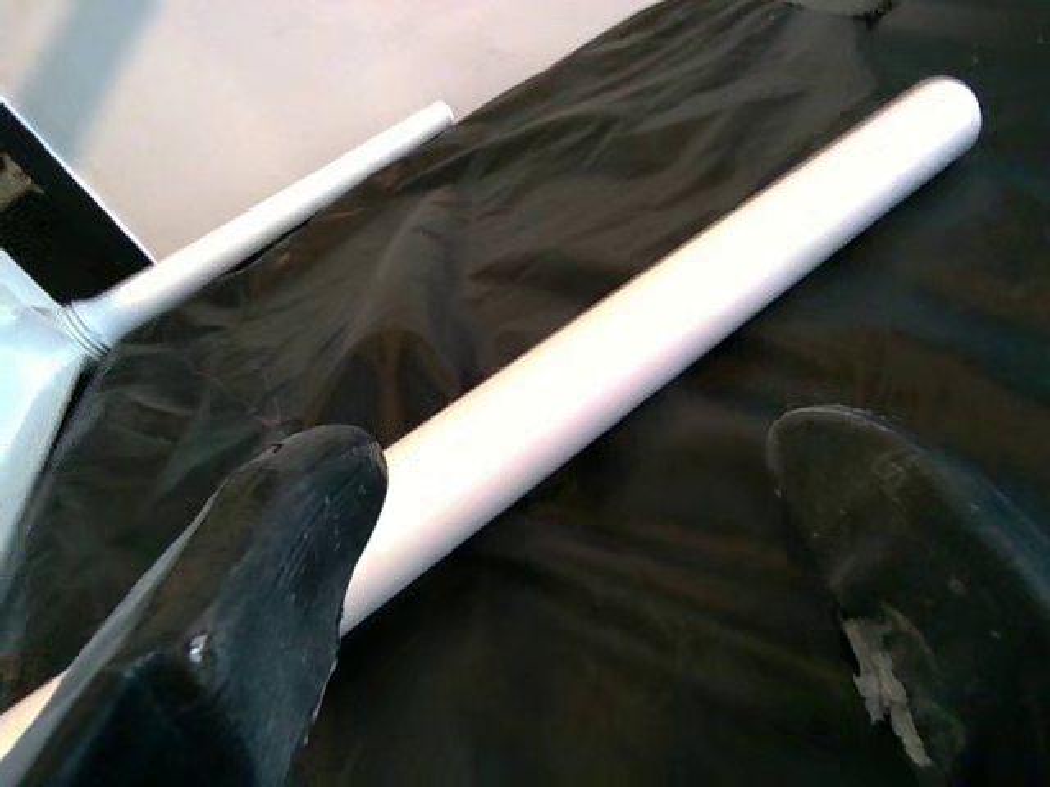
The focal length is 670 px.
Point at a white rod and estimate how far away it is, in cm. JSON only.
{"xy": [158, 287], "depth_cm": 54.1}
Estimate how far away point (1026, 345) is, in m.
0.151
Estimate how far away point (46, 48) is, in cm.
55.7
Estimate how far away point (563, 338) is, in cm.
19.9
